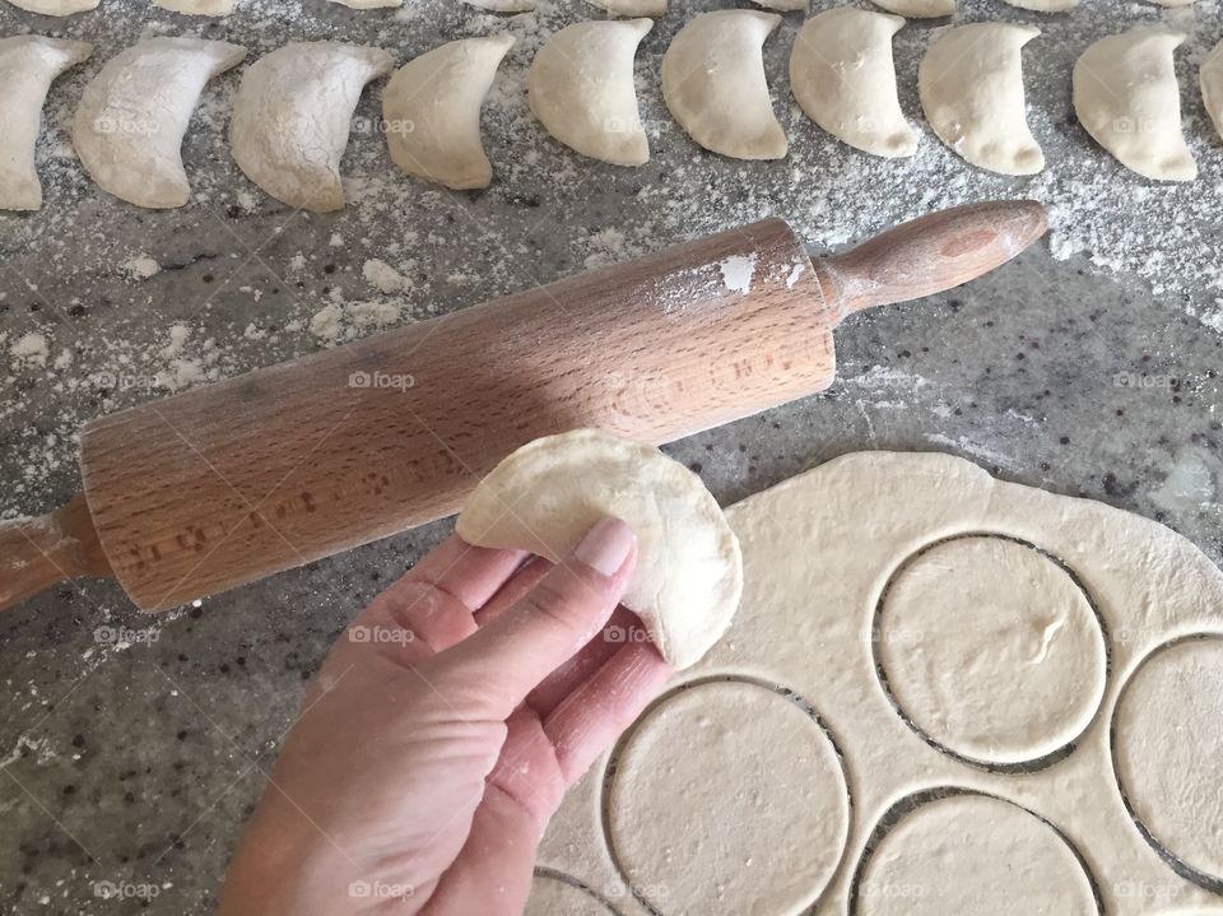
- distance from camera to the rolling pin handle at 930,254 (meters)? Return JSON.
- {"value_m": 0.420}
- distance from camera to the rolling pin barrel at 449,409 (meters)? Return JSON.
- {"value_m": 0.396}
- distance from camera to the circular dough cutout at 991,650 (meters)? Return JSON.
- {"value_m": 0.458}
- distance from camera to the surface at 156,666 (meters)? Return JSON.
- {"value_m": 0.461}
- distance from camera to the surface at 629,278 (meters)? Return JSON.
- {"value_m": 0.413}
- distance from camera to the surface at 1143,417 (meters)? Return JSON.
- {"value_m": 0.495}
